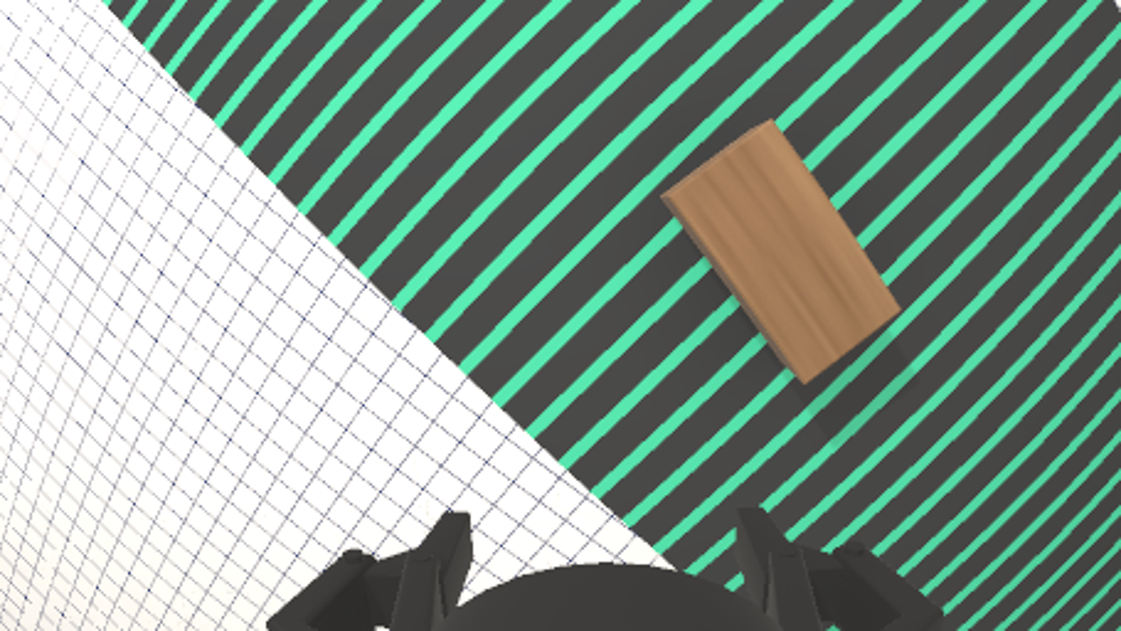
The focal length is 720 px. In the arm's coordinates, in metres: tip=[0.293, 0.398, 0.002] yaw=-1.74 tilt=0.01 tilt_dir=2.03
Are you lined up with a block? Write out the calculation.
Block: at (782, 250)
Spot straight below the gripper: (603, 463)
Gap right in the image: about 0.046 m
Gap up in the image: about 0.067 m
Image right, in the arm's axes = (cos(yaw), sin(yaw)) = (cos(-1.74), sin(-1.74)) = (-0.168, -0.986)
Image up, in the arm's axes = (-sin(yaw), cos(yaw)) = (0.986, -0.168)
Move = gap right * image right + gap up * image up = 0.046 * (-0.168, -0.986) + 0.067 * (0.986, -0.168) = (0.058, -0.057) m
Target = tip + move = (0.293, 0.398) + (0.058, -0.057) = (0.351, 0.341) m
Length of the move = sqrt(0.058^2 + (-0.057)^2) = 0.081 m
Lined up (within 0.02 m)? 0.081 >= 0.02, so no
